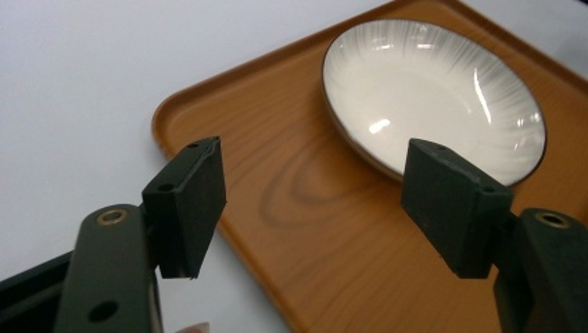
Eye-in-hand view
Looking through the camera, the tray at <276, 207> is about 203 mm away.
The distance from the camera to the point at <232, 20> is 303 mm.
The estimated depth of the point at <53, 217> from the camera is 177 mm.
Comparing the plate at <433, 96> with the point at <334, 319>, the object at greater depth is the plate at <433, 96>.
